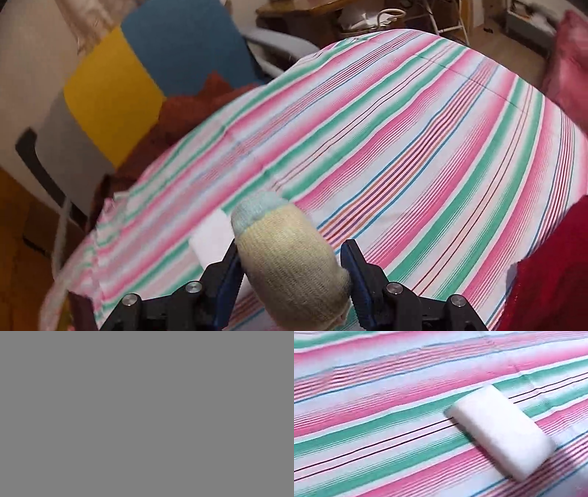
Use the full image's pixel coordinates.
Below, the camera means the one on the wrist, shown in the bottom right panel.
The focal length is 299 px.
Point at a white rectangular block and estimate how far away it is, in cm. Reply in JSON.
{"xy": [504, 438], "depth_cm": 26.2}
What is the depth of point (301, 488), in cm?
20.7
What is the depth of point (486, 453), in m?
0.268
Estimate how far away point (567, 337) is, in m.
0.445
